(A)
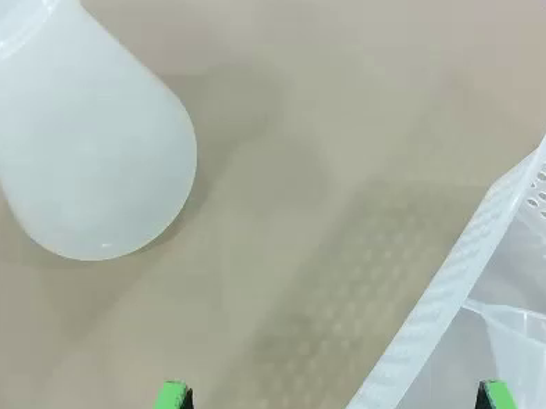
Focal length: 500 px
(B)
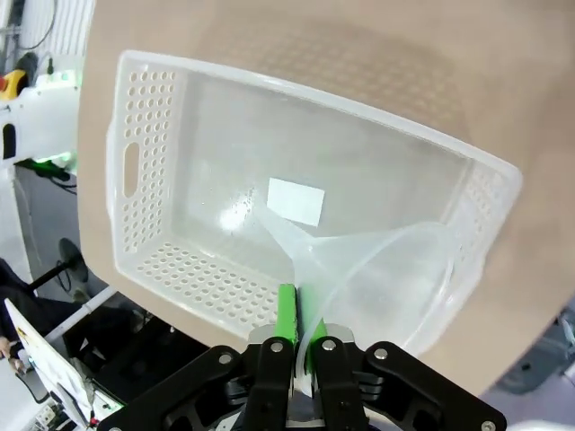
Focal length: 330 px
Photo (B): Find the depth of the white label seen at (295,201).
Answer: 28.5 cm, roughly.
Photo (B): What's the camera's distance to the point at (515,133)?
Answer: Around 20.0 cm.
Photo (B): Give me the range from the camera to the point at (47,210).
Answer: Close to 188.7 cm.
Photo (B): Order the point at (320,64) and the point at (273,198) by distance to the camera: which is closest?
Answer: The point at (320,64) is nearer.
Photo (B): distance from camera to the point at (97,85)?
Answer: Close to 31.1 cm.
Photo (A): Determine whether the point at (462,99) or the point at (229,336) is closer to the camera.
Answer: The point at (229,336), I think.
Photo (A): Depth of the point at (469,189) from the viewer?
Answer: Depth: 28.2 cm.
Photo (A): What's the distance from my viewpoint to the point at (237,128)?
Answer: About 27.7 cm.
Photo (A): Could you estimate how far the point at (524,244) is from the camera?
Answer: I'd say 27.8 cm.
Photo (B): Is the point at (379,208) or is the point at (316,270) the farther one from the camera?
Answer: That's the point at (379,208).
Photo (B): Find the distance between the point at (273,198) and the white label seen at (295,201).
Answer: It's about 2.1 cm.
